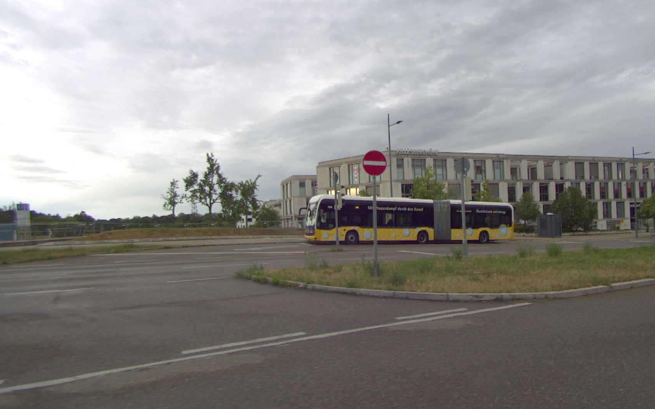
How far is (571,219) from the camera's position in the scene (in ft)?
179

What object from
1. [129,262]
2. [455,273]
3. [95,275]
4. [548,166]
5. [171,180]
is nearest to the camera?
[455,273]

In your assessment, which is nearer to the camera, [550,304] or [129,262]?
[550,304]

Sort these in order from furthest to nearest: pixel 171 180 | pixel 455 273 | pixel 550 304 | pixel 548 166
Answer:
pixel 548 166
pixel 171 180
pixel 455 273
pixel 550 304

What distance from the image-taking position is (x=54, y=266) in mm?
13356

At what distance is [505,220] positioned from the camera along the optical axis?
31.7m

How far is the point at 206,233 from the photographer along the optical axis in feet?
105

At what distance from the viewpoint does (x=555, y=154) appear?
241 feet

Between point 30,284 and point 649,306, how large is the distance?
513 inches

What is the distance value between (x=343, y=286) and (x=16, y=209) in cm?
4459

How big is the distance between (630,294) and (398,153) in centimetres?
5485

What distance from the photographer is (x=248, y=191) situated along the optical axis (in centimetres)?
4413

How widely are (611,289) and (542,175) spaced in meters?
73.5

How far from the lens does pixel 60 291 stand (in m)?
8.31

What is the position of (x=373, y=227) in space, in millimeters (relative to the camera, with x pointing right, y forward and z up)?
(3298, 27136, -1572)

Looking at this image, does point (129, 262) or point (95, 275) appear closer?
point (95, 275)

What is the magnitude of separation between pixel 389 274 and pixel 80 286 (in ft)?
23.2

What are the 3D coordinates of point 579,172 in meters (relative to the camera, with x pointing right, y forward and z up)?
(51.64, 75.76, 6.39)

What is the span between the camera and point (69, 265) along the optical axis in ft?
43.8

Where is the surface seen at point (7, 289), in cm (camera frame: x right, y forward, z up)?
(-700, 861, -181)

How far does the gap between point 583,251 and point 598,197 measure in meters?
76.9

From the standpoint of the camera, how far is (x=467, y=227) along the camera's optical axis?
99.1ft
